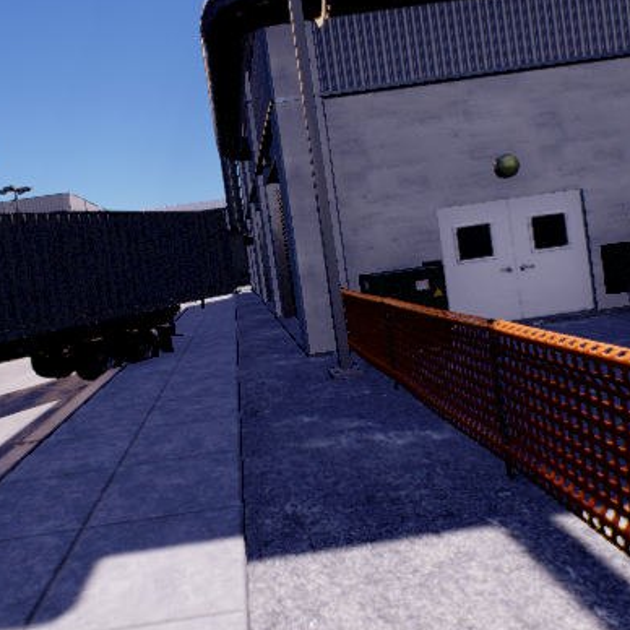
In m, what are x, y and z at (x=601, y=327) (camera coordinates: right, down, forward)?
(5.01, 0.17, 10.16)

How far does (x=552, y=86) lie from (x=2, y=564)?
39.4ft

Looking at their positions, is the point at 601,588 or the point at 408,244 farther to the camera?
the point at 408,244

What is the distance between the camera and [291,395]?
779cm

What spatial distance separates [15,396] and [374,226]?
332 inches

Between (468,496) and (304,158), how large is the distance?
24.4 ft

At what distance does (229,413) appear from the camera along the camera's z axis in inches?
262

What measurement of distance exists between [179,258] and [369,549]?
34.6 ft

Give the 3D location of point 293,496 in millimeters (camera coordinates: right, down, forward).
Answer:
(-222, 1516, 4528)

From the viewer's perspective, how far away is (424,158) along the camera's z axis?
10675 millimetres

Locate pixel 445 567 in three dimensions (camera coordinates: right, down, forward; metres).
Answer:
(0.76, 1.52, 3.41)

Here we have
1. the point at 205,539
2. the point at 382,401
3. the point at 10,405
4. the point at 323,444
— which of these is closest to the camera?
the point at 205,539

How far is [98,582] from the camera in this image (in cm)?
323

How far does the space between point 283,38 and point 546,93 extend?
542 centimetres

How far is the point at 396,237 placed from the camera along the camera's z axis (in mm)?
10733

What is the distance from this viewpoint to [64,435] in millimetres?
6423

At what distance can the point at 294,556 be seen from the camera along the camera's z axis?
364cm

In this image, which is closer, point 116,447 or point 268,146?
point 116,447

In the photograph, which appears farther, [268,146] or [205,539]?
[268,146]

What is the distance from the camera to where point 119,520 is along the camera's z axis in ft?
13.2

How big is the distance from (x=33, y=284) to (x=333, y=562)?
858 cm

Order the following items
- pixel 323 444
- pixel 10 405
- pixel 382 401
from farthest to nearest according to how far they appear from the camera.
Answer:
pixel 10 405 > pixel 382 401 > pixel 323 444

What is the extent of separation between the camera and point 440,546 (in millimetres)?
3642
